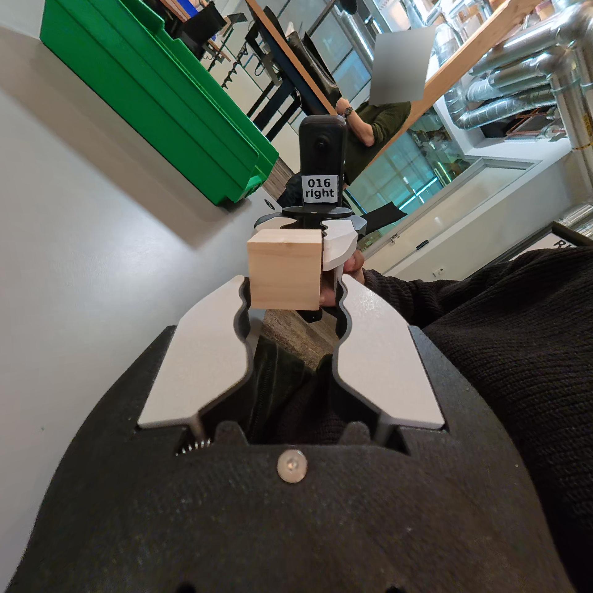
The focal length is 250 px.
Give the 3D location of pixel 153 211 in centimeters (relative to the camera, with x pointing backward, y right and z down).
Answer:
(-26.2, -15.1, -9.0)

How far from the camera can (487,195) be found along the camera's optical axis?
114.19 inches

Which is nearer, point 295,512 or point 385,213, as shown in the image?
point 295,512

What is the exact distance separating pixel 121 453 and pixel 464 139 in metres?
4.861

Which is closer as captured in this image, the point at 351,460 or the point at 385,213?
the point at 351,460

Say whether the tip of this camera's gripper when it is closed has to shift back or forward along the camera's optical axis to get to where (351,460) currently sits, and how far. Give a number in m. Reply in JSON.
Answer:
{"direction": "back", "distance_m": 0.094}

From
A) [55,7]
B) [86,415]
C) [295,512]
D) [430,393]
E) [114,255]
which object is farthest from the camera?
[55,7]

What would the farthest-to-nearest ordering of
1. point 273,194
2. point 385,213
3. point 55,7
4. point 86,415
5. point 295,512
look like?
1. point 273,194
2. point 385,213
3. point 55,7
4. point 86,415
5. point 295,512

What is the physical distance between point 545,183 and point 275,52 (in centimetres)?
278.2

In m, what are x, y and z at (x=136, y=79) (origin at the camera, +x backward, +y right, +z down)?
(-0.305, -0.197, -0.266)

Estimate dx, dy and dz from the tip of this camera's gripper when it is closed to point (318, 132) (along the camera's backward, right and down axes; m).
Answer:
(-0.088, 0.022, -0.143)

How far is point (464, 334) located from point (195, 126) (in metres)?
0.413

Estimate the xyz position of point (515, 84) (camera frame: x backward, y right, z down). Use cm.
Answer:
(-229.8, 201.9, -195.6)

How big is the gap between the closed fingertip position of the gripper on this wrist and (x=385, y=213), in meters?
1.992

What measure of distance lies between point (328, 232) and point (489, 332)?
0.213 meters

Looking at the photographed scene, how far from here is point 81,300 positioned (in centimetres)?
15.5

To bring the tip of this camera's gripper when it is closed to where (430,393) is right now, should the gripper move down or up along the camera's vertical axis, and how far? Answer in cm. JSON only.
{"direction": "down", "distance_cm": 3.6}

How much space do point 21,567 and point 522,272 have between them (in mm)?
403

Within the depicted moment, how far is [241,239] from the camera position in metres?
0.382

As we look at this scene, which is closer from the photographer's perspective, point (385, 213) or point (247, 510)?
point (247, 510)

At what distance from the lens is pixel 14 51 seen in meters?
0.252

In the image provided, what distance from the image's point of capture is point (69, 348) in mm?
135

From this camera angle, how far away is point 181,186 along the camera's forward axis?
34.0cm

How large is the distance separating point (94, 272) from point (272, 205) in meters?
0.508

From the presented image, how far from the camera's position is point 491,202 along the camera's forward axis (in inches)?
101.59

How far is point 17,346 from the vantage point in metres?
0.121

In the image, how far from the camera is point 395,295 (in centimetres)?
39.7
